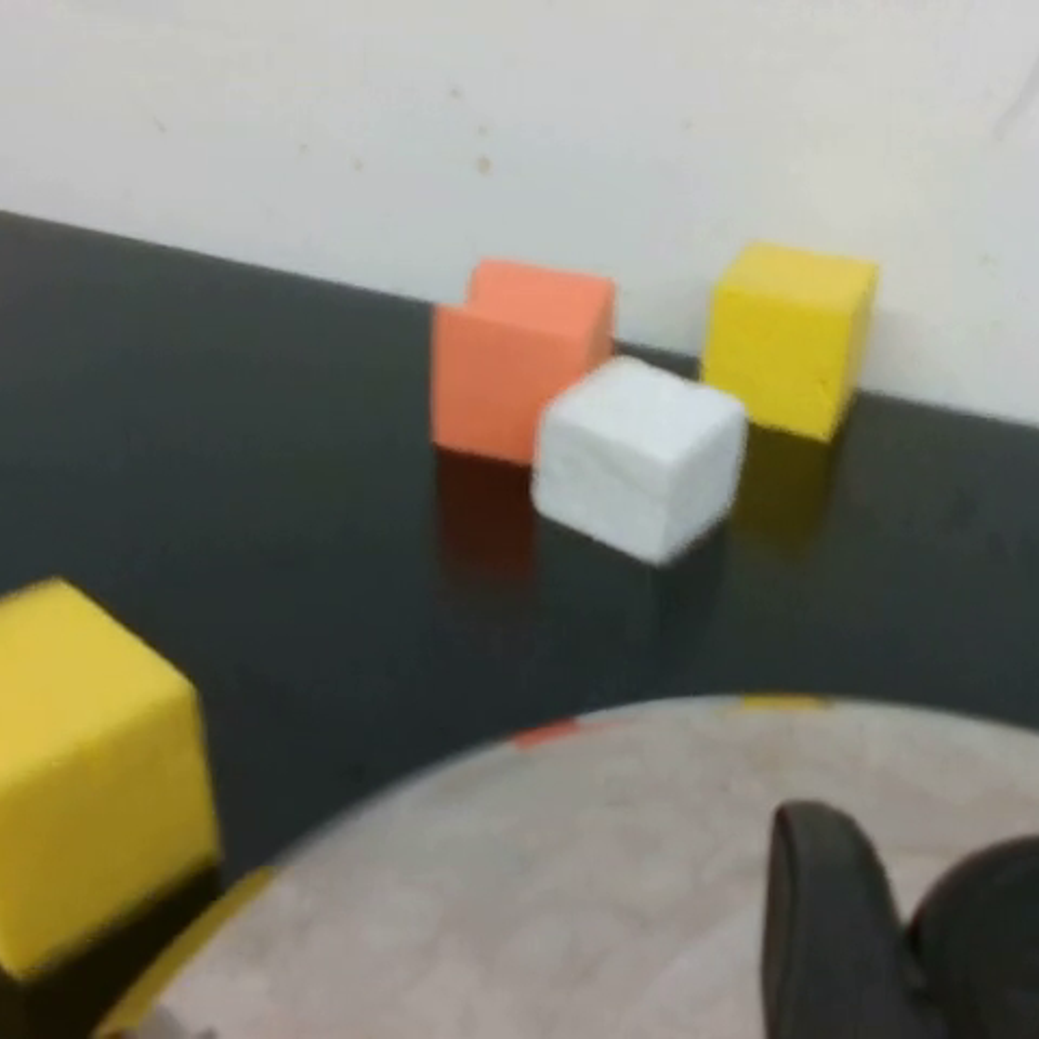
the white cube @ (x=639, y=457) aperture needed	4.9 centimeters
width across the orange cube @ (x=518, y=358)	3.7 centimeters
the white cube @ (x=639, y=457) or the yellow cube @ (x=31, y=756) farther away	The white cube
